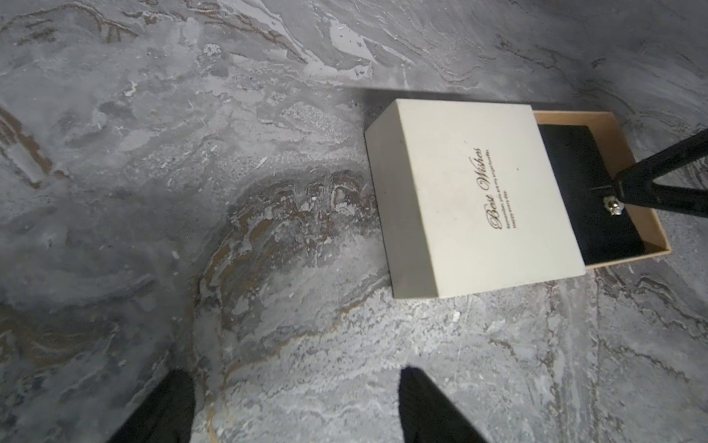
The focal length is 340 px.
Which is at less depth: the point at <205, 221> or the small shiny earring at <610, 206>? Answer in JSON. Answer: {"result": "point at <205, 221>"}
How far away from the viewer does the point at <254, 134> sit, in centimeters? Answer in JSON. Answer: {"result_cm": 17.2}
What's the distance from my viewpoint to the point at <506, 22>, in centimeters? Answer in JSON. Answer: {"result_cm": 28.5}
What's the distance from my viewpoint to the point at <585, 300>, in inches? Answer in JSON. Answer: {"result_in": 9.6}
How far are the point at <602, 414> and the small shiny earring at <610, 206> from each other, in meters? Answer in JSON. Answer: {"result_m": 0.114}
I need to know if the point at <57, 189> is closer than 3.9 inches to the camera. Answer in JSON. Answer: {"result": false}
